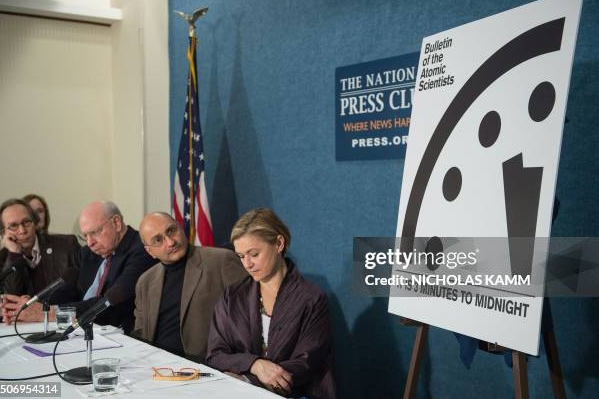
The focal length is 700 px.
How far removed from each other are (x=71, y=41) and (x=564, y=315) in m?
5.03

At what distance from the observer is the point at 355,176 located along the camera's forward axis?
3.89 meters

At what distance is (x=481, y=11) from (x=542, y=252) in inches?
54.3

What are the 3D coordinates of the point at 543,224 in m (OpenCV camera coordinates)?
(0.77, 0.08, 2.23)

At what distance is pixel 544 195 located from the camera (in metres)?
2.24

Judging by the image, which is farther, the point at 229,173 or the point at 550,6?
the point at 229,173

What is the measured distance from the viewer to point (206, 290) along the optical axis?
3.48 m

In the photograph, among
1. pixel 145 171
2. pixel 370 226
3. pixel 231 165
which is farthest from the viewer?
pixel 145 171

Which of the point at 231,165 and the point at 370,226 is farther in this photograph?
the point at 231,165

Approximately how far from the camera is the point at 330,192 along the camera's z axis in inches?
161

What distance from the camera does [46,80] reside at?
619 cm

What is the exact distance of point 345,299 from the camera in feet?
13.0

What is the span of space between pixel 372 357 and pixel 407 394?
1059mm

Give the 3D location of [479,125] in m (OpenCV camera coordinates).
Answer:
(0.66, -0.27, 2.56)

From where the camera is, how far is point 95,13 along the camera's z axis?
6246mm

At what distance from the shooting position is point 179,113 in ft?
18.5

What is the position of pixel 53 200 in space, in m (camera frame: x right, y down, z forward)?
(-2.19, 0.01, 6.25)

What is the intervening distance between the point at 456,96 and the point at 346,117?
4.23 ft

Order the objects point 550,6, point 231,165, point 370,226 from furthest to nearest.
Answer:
point 231,165 → point 370,226 → point 550,6

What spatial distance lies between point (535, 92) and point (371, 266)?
1679 mm

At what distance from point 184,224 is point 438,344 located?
2.18 meters

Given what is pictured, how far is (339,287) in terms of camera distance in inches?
158

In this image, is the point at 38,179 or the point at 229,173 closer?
the point at 229,173
